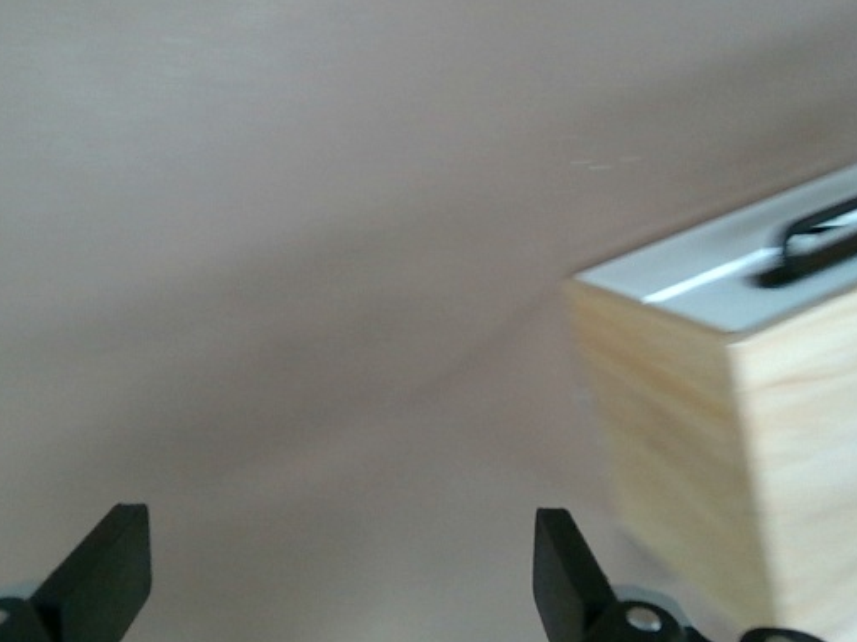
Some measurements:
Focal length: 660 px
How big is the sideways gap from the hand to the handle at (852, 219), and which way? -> Right by 33.0 centimetres.
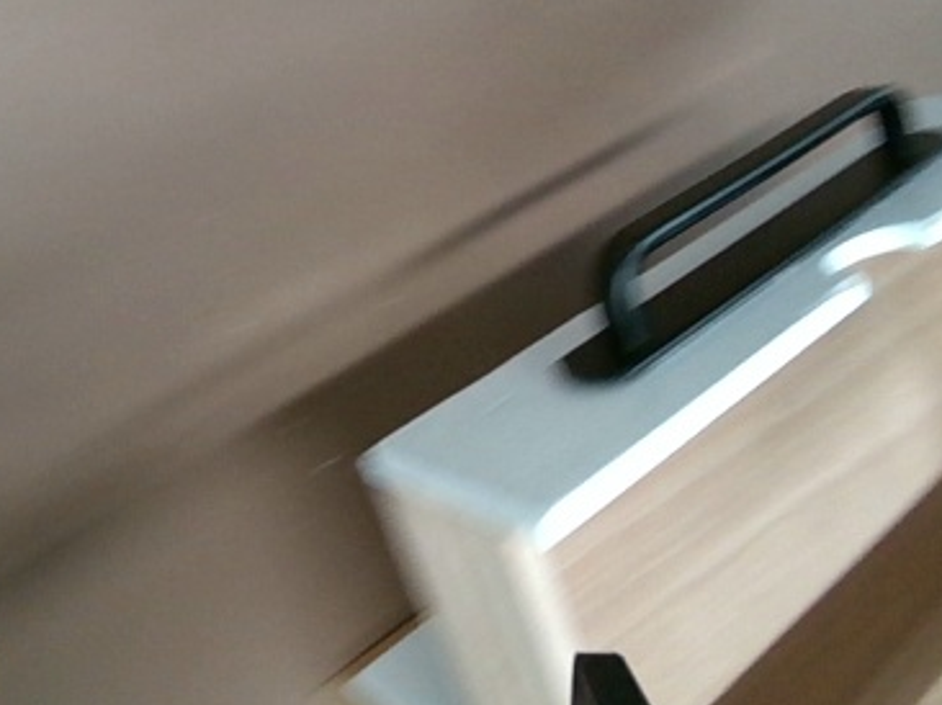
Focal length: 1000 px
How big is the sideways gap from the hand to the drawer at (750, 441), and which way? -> Right by 17.5 centimetres.
